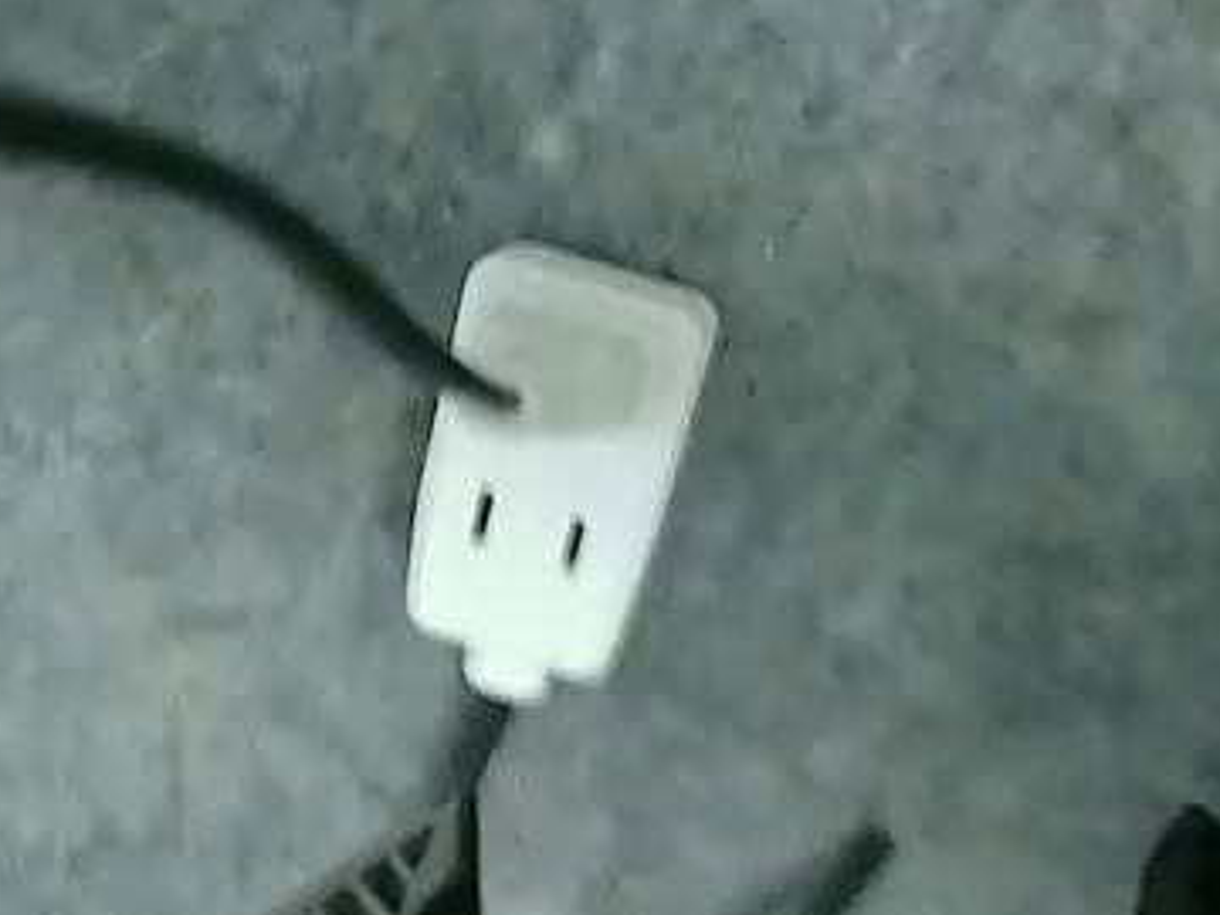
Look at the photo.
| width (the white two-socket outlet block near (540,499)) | 3.1 cm |
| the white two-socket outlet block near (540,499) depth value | 19.2 cm |
